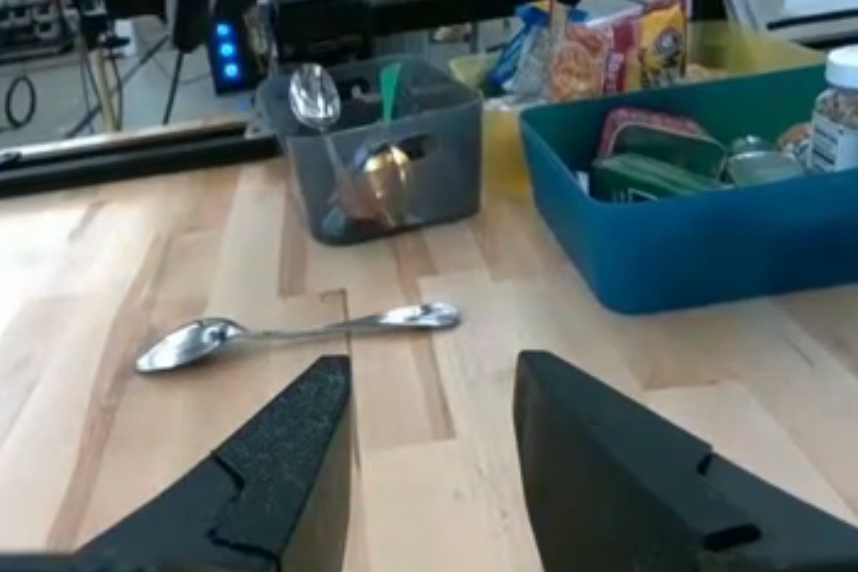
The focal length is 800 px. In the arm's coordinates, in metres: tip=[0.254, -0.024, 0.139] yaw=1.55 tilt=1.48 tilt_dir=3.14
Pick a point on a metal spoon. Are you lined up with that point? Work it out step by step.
Metal spoon: at (199, 338)
Spot straight below the gripper: below the image
Error right in the image ≈ -0.125 m
Error up in the image ≈ 0.288 m
Image right, in the arm's axes = (cos(yaw), sin(yaw)) = (cos(1.55), sin(1.55)) = (0.021, 1.000)
Image up, in the arm's axes = (-sin(yaw), cos(yaw)) = (-1.000, 0.021)
Move = error right × image right + error up × image up = -0.125 × (0.021, 1.000) + 0.288 × (-1.000, 0.021) = (-0.291, -0.119) m
Target = tip + move = (0.254, -0.024) + (-0.291, -0.119) = (-0.037, -0.143) m
Distance to move = √((-0.291)² + (-0.119)²) = 0.314 m
Lined up (within 0.02 m)? 0.314 ≥ 0.02, so no
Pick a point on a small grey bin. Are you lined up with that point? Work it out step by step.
Small grey bin: at (433, 130)
Spot straight below the gripper: below the image
Error right in the image ≈ 0.022 m
Error up in the image ≈ 0.415 m
Image right, in the arm's axes = (cos(yaw), sin(yaw)) = (cos(1.55), sin(1.55)) = (0.021, 1.000)
Image up, in the arm's axes = (-sin(yaw), cos(yaw)) = (-1.000, 0.021)
Move = error right × image right + error up × image up = 0.022 × (0.021, 1.000) + 0.415 × (-1.000, 0.021) = (-0.415, 0.031) m
Target = tip + move = (0.254, -0.024) + (-0.415, 0.031) = (-0.161, 0.007) m
Distance to move = √((-0.415)² + 0.031²) = 0.416 m
Lined up (within 0.02 m)? 0.416 ≥ 0.02, so no
